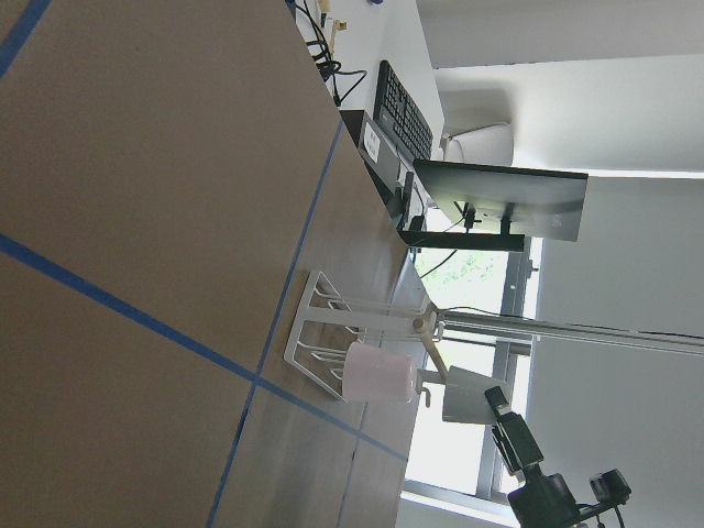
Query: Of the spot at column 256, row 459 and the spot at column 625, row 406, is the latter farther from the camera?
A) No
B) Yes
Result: B)
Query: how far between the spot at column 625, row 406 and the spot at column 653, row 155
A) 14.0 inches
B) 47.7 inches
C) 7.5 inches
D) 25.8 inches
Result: B)
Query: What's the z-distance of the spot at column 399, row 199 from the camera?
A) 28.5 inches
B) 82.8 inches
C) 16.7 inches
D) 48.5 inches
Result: D)
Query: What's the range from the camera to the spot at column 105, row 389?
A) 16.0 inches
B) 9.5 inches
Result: A)
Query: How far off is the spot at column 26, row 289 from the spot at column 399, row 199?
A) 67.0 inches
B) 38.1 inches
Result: B)
